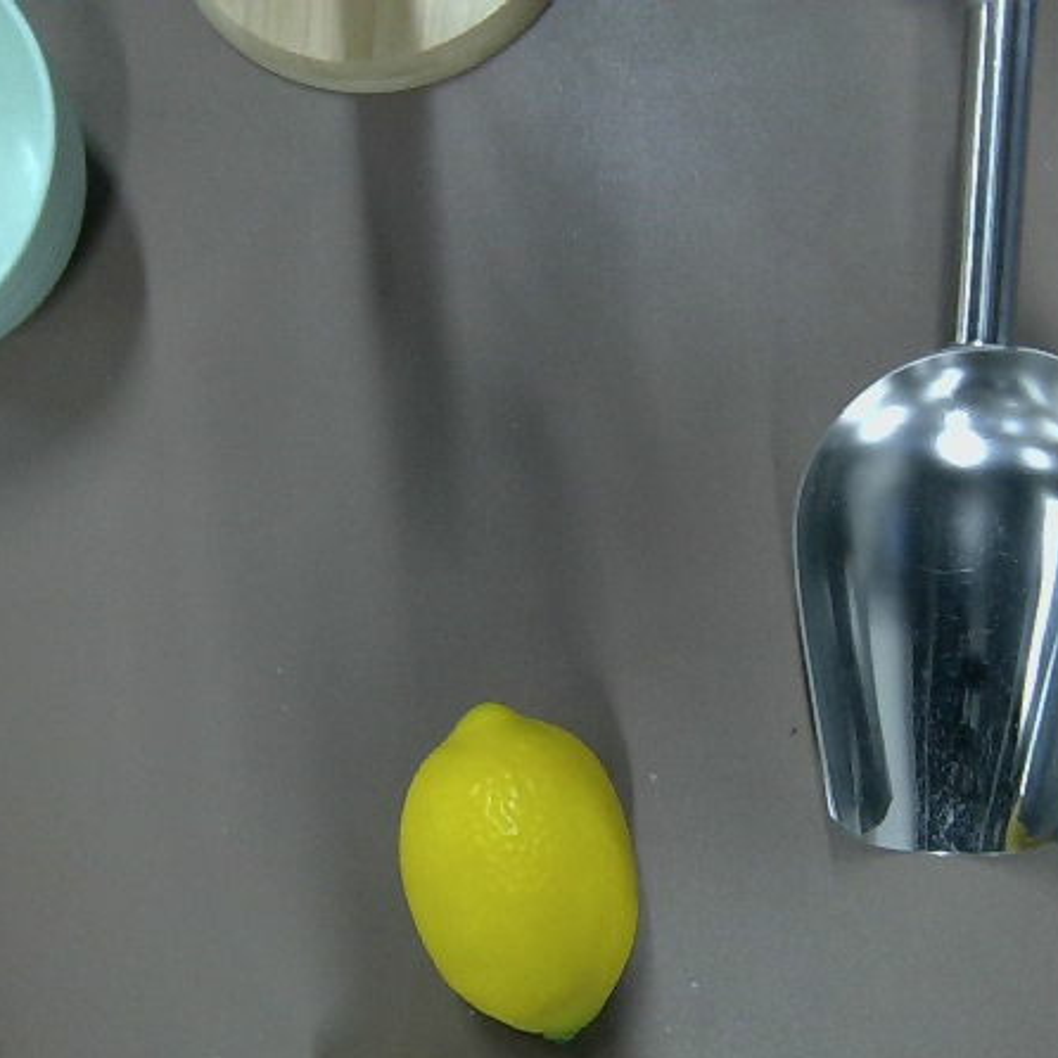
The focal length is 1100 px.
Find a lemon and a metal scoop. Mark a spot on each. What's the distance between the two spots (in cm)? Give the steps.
Lemon: at (518, 867), depth ~ 28.6 cm
Metal scoop: at (985, 615), depth ~ 30.6 cm
Offset across the image ~ 14.5 cm
Depth offset = 30.6 - 28.6 = 2.0 cm
Straight-line distance = sqrt(offset across the image**2 + depth offset**2) = sqrt(14.5**2 + 2.0**2) = 14.6 cm
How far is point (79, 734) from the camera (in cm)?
36.9
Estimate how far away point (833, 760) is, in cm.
32.4
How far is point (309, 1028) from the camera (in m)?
0.355
